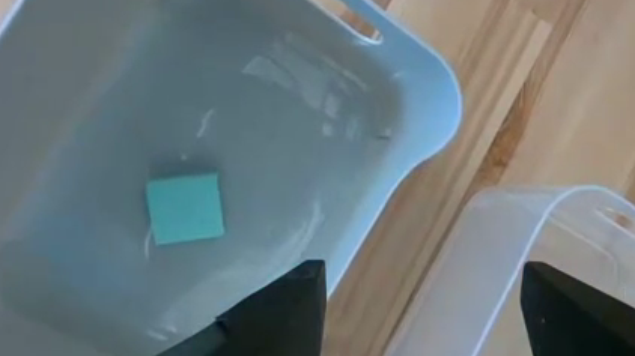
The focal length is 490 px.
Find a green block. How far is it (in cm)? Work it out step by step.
Location: (185, 214)
Edges: (150, 213), (220, 204)
Span in the image = sqrt((220 - 150)**2 + (213 - 204)**2) = 71 px
Actual span ~ 3.0 cm
Distance from the camera = focal length * actual span / span in the image = 490 * 3.0 / 71 = 20.7 cm
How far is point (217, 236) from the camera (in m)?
0.236
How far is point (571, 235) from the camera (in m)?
0.293
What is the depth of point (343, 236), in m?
0.247
